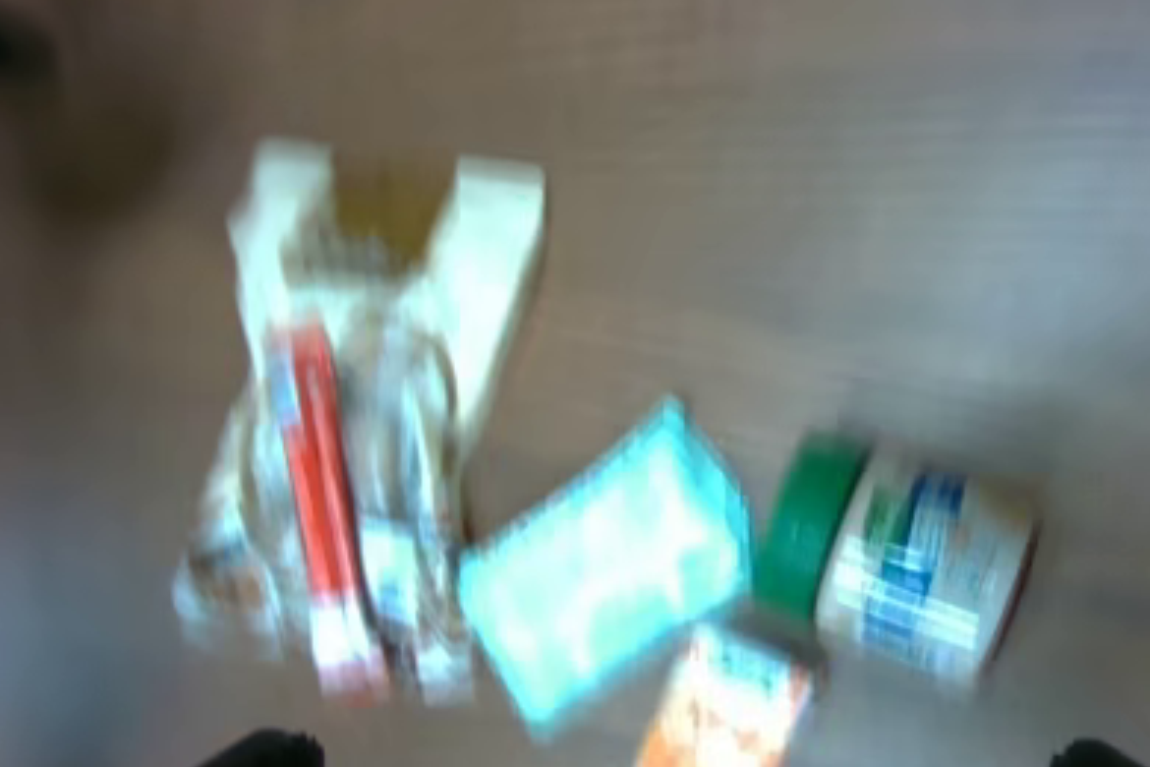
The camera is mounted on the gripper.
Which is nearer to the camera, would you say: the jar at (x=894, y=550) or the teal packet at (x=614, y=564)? Looks like the jar.
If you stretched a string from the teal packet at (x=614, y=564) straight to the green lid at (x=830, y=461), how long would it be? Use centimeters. Close to 10.3 cm.
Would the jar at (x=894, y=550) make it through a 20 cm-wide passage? yes
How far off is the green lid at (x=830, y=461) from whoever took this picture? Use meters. Roughly 0.348 m.
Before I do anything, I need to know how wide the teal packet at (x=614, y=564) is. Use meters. Just about 0.075 m.
